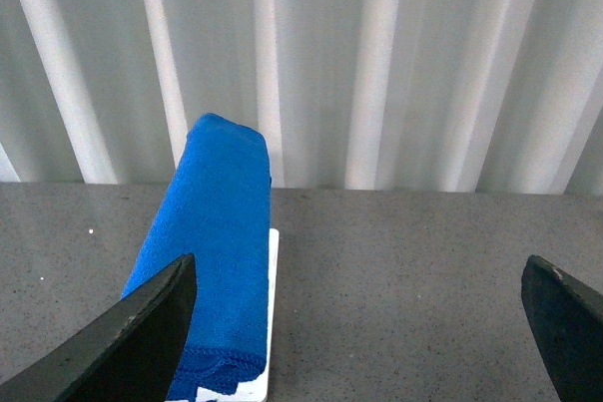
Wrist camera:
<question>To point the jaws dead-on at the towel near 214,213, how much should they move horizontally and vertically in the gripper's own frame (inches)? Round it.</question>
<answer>Left: 4 inches; down: 5 inches</answer>
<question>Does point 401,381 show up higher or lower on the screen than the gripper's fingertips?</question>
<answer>Lower</answer>
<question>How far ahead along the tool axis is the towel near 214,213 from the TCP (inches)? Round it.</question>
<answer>~8 inches</answer>
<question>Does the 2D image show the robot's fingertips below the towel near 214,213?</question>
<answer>Yes</answer>
